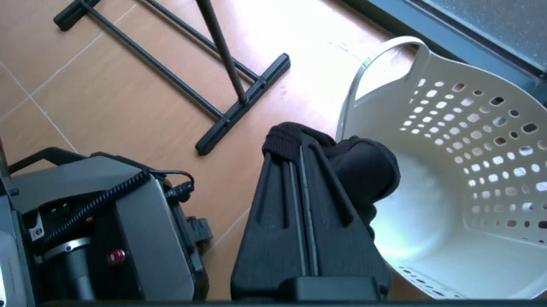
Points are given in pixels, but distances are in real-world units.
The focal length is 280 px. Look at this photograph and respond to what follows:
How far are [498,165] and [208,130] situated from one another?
26.99 inches

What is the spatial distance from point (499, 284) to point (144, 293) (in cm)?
59.2

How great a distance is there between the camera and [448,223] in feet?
2.206

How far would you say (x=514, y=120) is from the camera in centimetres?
47.9

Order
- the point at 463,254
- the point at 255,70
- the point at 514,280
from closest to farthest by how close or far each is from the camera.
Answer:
the point at 514,280, the point at 463,254, the point at 255,70

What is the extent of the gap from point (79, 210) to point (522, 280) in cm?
78.5

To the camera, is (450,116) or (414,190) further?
(414,190)

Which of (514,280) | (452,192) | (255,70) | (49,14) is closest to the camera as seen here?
(514,280)

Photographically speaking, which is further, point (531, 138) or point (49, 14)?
point (49, 14)

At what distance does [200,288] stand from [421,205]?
0.569m

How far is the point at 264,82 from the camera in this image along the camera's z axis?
2.628 ft

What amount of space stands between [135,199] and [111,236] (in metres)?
0.082

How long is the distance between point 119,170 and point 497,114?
0.726 meters

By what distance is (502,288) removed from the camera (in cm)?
42.3

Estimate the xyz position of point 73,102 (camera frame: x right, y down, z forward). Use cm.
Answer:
(-66.3, -17.2, 89.5)

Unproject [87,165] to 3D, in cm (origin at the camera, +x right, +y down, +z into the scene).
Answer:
(-38.0, 2.3, 55.3)

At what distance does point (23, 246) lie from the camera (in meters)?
0.426

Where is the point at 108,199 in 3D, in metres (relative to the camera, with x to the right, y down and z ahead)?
(-0.314, 0.085, 0.518)

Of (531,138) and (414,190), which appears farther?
(414,190)

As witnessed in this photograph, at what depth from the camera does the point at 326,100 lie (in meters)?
0.804

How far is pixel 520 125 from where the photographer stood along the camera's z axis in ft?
1.553

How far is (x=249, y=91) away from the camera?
798 millimetres

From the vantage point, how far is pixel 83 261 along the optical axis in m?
0.562
